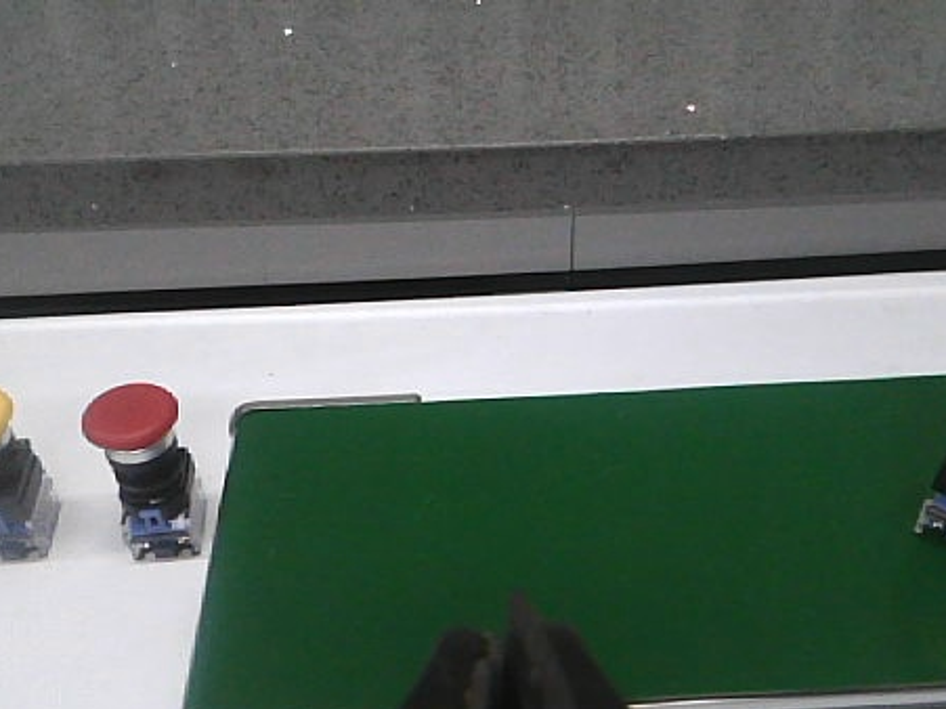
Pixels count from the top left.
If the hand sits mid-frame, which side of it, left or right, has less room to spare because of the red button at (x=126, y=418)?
left

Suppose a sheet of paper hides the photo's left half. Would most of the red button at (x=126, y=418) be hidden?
yes

